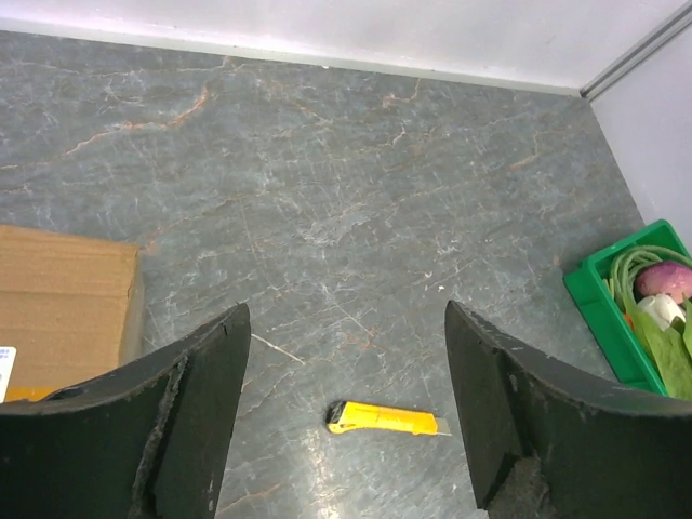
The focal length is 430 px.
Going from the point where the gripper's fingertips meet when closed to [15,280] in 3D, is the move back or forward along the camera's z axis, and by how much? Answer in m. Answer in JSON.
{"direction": "forward", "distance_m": 0.104}

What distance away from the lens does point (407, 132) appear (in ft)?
2.072

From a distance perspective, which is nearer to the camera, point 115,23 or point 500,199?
point 115,23

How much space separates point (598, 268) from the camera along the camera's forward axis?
675 millimetres

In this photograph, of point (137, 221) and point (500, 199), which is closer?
point (137, 221)

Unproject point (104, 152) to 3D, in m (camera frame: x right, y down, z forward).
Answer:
(-0.266, -0.115, 0.449)

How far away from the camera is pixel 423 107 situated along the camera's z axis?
665 millimetres

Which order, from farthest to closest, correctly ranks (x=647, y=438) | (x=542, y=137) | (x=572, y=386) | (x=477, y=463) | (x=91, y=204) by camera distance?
(x=542, y=137) > (x=91, y=204) > (x=477, y=463) > (x=572, y=386) > (x=647, y=438)

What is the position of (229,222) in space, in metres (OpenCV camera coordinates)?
(-0.138, -0.043, 0.477)

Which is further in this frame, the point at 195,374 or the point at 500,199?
the point at 500,199

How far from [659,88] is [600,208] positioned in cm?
26.4

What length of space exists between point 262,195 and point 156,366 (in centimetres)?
43.0

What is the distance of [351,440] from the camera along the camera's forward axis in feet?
1.455

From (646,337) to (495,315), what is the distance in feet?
0.676

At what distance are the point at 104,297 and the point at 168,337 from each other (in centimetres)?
15.6

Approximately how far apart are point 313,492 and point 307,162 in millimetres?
377

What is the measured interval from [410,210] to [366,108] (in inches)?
6.59

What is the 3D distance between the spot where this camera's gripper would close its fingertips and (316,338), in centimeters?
32.8

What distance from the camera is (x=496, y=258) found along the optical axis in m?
0.612

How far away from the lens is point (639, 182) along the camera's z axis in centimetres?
82.1

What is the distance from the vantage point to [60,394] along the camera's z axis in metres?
0.076

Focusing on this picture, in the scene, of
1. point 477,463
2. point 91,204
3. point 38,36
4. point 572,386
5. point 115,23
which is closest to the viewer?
point 572,386

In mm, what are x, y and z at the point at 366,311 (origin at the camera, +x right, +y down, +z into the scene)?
(16, 61, 502)

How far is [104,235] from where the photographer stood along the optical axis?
1.382ft

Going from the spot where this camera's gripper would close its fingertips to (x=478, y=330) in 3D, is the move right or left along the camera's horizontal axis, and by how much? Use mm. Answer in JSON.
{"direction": "right", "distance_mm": 36}

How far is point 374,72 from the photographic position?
0.650m

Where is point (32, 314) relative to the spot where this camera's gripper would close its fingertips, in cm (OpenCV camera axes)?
(-18.8, 1.3, 10.1)
